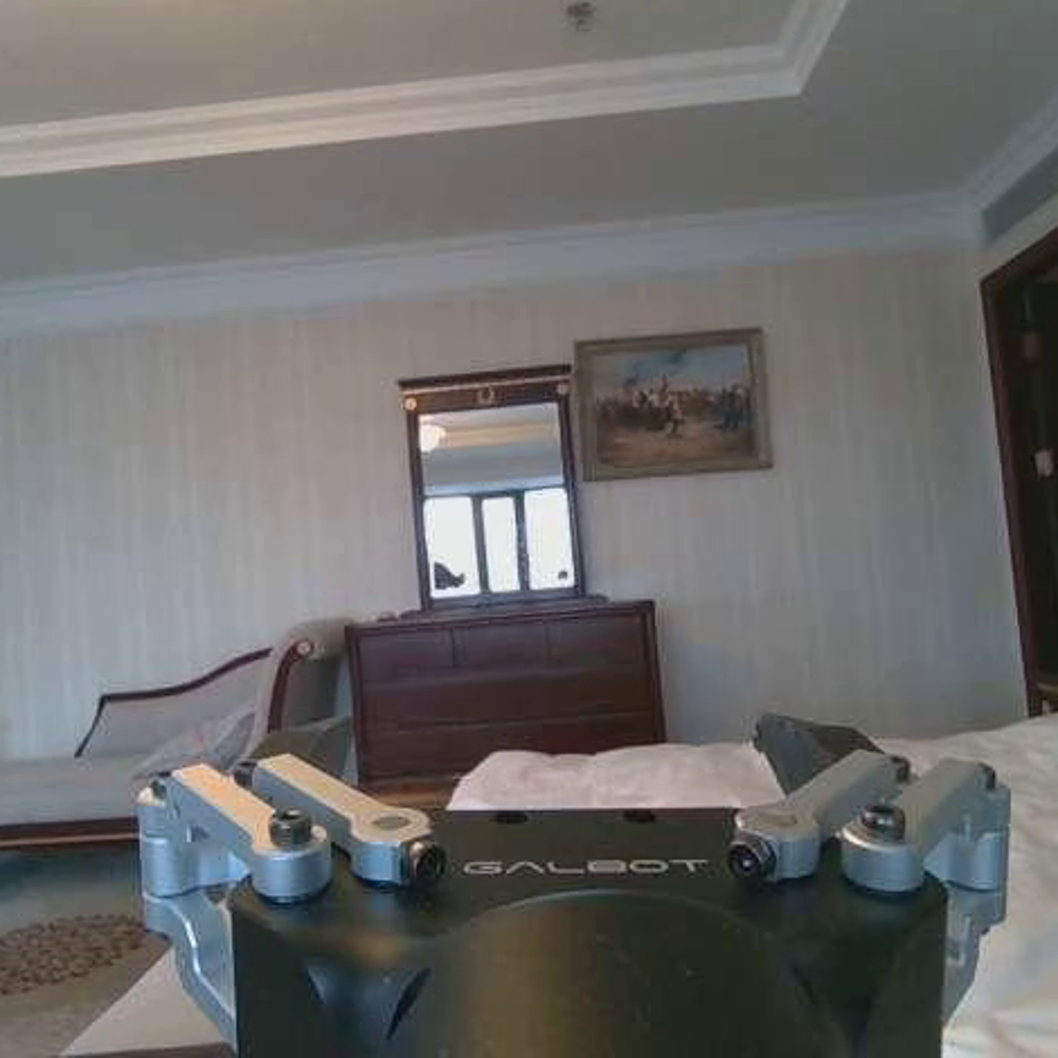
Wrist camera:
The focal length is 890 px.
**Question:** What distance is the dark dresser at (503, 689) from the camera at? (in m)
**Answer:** 3.269 m, roughly.

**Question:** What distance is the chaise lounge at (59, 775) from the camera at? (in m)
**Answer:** 3.275 m, roughly.

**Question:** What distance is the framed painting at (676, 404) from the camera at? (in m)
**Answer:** 3.770 m, roughly.

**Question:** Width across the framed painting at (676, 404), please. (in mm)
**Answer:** About 792 mm.

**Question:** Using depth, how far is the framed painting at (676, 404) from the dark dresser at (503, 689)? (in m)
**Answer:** ~1.430 m

